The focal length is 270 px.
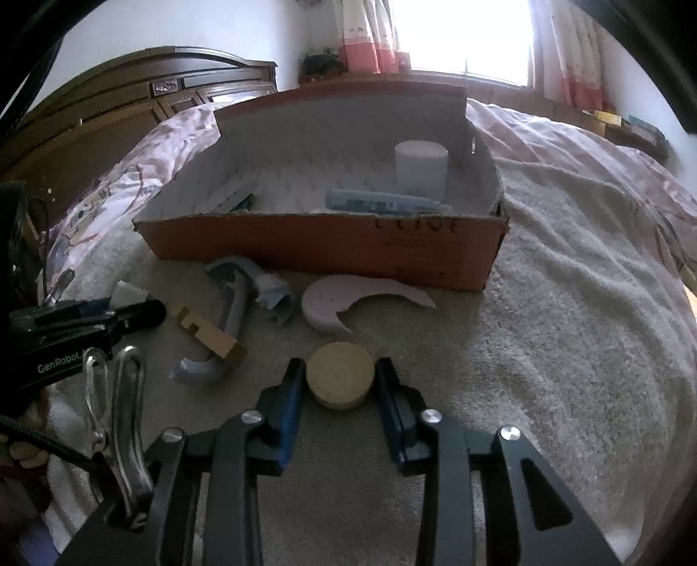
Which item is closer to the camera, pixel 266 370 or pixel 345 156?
pixel 266 370

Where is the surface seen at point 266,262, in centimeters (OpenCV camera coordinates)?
(-4.5, -2.3, 16.6)

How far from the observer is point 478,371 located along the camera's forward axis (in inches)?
4.44

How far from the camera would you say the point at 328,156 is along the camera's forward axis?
263 mm

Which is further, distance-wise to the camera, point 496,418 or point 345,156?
point 345,156

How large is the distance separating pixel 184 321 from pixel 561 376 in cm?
21.7

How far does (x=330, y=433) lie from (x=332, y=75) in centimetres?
261.6

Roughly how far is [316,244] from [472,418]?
117 millimetres

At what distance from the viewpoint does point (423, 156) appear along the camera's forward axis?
161mm

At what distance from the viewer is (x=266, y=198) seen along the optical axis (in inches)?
9.33

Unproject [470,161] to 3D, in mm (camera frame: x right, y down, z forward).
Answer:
(117, -121, 192)

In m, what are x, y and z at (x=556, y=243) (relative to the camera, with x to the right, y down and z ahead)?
(0.172, -0.043, 0.155)

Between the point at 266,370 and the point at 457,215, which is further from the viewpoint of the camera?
the point at 266,370

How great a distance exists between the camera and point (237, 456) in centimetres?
5.9

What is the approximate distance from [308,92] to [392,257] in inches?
7.91

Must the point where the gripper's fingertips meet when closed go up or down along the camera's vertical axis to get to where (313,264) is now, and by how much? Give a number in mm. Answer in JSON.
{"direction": "up", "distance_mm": 56}

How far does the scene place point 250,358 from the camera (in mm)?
137

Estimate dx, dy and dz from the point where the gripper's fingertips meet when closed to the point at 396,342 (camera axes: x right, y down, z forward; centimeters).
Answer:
(2.8, -1.4, 0.1)

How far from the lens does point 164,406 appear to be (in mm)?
123

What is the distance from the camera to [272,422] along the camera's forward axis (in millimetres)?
76

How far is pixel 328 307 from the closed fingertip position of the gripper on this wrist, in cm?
3.3

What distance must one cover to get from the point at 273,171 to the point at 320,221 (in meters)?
0.194

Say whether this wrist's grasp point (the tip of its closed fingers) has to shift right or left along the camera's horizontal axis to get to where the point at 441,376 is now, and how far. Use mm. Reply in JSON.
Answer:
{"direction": "right", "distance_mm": 48}

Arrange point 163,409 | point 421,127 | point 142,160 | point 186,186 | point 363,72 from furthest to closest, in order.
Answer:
point 363,72, point 142,160, point 186,186, point 421,127, point 163,409

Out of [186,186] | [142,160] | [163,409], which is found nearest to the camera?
[163,409]

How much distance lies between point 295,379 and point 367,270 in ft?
0.245

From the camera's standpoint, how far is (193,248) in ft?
0.580
